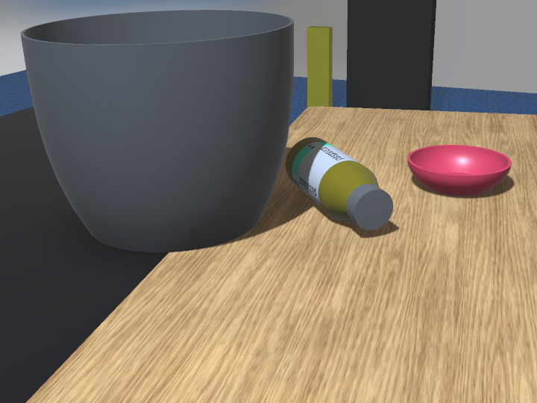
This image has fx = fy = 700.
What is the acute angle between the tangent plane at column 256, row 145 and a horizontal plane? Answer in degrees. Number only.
82
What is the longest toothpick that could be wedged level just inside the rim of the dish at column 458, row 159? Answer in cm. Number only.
7.9
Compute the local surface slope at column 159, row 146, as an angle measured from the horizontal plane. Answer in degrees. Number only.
84
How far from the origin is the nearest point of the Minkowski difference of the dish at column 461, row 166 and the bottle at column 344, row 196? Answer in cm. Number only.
5.1
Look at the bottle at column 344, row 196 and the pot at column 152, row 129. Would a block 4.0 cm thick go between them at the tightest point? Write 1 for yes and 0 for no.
0
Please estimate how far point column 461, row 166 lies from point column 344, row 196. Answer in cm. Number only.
16.9
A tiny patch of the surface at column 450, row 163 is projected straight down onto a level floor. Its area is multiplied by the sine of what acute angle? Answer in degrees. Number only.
42
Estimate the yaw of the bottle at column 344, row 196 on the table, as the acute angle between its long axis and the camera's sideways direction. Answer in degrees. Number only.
71
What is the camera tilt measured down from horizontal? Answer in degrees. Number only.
21
